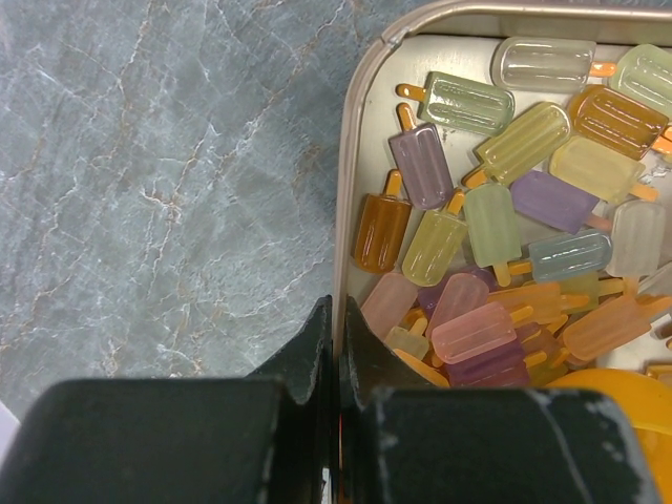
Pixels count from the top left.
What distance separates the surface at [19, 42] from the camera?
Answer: about 176 millimetres
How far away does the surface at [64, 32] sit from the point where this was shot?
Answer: about 170 millimetres
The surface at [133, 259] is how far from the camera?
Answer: about 207 millimetres
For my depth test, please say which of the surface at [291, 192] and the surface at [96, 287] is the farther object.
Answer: the surface at [96, 287]
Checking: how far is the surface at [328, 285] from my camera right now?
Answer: about 191 millimetres
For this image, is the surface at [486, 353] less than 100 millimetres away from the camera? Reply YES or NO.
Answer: NO
